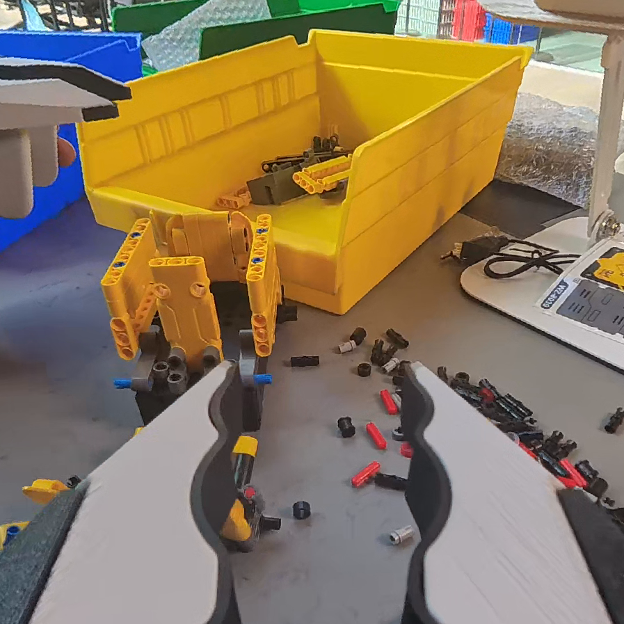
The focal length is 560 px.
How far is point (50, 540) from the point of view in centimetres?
7.8

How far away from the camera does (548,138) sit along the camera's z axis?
517mm

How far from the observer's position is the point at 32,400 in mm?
299

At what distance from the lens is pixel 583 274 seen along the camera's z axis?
0.362m

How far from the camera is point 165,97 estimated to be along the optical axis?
45.6 centimetres

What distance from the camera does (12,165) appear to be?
0.931 feet

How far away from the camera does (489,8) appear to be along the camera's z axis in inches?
13.40

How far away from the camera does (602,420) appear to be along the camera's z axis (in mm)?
268

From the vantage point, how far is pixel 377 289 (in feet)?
1.261
